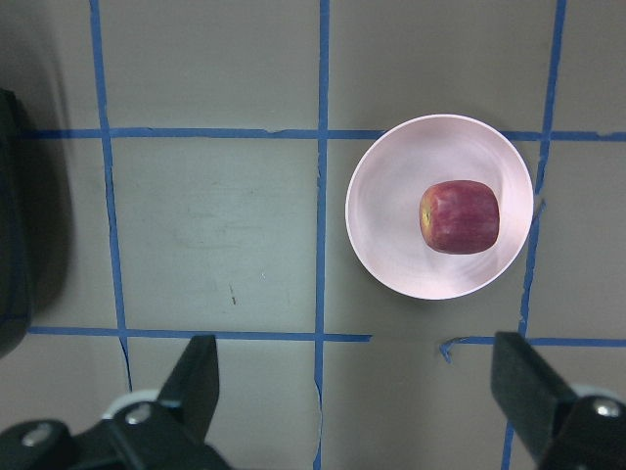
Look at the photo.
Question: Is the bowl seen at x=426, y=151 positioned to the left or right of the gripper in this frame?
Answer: Looks like right.

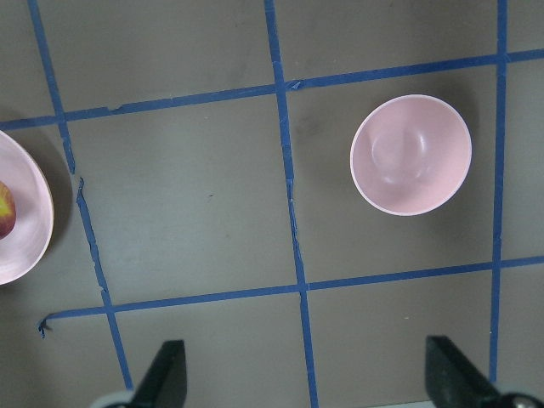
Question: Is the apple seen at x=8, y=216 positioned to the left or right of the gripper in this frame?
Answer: Looks like left.

